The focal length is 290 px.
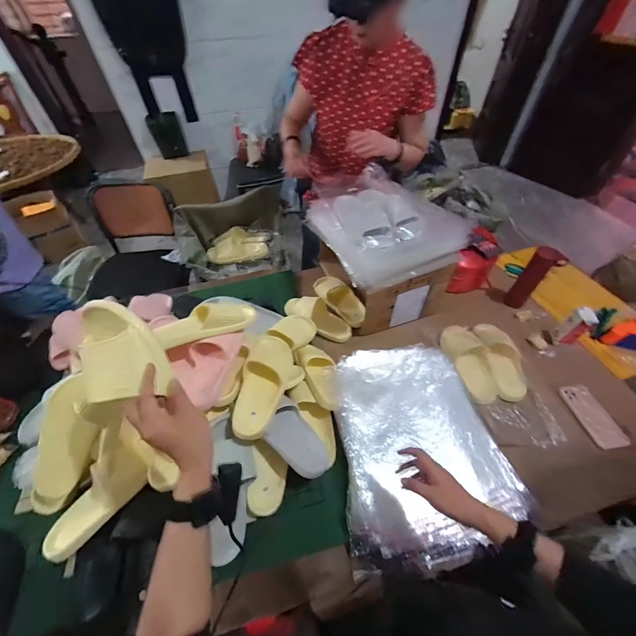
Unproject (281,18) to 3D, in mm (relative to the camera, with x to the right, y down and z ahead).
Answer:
(-206, -1685, 1626)

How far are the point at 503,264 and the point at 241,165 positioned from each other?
184.2 centimetres

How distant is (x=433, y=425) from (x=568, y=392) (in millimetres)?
404

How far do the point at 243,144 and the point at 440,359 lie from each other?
2.03 meters

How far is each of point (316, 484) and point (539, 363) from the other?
713 mm

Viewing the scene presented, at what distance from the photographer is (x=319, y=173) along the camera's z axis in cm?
111.6

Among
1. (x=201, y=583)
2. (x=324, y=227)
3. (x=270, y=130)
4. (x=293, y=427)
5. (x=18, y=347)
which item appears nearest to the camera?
(x=201, y=583)

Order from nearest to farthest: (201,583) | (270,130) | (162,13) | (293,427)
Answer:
(201,583)
(293,427)
(162,13)
(270,130)

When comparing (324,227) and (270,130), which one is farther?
(270,130)

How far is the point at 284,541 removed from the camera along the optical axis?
0.60 m

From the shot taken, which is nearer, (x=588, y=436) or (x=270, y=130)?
(x=588, y=436)

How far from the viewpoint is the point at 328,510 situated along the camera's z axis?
2.084ft

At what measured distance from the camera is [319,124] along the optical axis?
3.240 ft

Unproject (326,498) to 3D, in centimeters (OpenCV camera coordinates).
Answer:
(1.8, 40.1, 64.4)

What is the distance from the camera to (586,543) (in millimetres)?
553

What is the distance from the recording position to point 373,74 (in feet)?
2.76

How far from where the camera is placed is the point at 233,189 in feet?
7.18

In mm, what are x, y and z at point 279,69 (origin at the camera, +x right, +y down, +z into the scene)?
(-238, -1540, 1796)

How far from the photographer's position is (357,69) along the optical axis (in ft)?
2.77

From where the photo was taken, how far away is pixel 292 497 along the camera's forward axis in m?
0.65

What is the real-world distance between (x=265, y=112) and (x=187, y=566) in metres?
2.34

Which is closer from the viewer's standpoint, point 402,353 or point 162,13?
point 402,353

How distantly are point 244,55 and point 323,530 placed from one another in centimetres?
236.4
